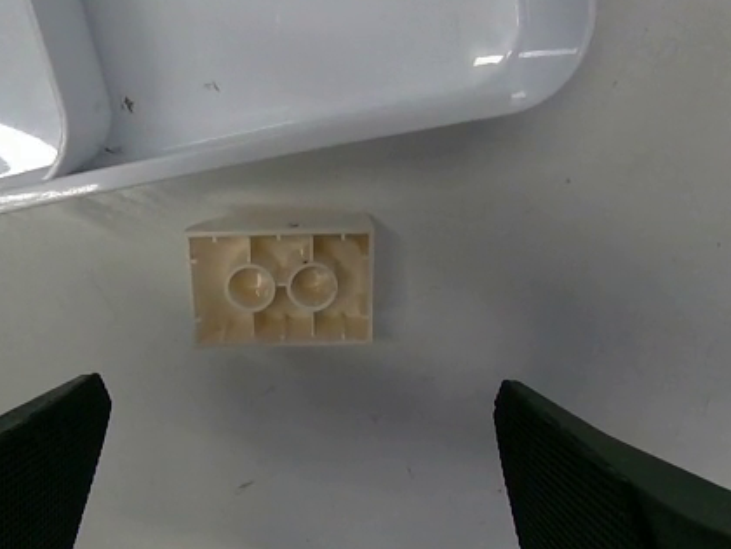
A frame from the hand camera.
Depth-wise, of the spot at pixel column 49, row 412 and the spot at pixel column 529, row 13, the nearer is the spot at pixel column 49, row 412.
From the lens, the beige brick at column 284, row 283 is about 17.7cm away.
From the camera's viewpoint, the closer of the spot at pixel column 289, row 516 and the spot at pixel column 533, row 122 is the spot at pixel column 533, row 122.
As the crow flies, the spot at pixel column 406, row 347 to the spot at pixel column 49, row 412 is 11.2cm.
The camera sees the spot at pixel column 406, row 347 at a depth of 20.5cm.
